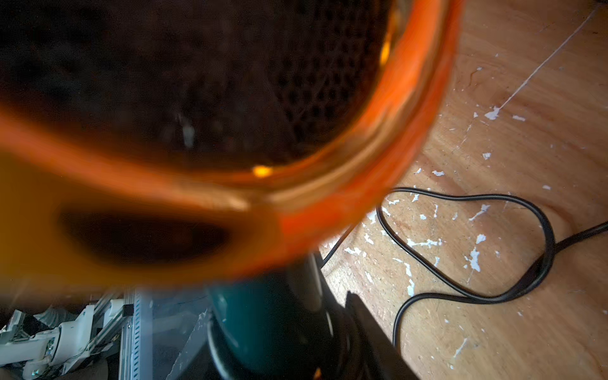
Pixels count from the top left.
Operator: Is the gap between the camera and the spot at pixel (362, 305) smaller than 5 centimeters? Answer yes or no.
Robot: no
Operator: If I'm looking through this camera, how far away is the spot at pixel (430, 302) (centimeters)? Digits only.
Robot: 21.5
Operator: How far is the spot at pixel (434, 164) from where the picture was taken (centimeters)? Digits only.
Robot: 24.6
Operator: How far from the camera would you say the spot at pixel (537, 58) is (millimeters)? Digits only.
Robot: 216
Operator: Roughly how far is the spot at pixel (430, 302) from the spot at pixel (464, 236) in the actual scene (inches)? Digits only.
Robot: 2.8
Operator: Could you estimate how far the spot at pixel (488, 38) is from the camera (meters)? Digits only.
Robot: 0.247
